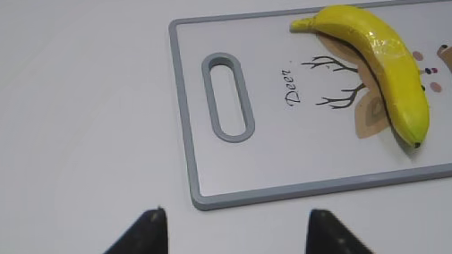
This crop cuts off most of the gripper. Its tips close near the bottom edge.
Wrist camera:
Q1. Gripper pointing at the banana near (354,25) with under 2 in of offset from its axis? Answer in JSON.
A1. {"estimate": false}

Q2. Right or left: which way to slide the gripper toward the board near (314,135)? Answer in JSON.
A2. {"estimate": "right"}

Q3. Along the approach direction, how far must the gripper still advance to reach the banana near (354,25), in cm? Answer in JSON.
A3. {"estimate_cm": 35.6}

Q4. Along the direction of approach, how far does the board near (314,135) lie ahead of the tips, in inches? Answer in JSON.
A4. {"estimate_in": 10.9}

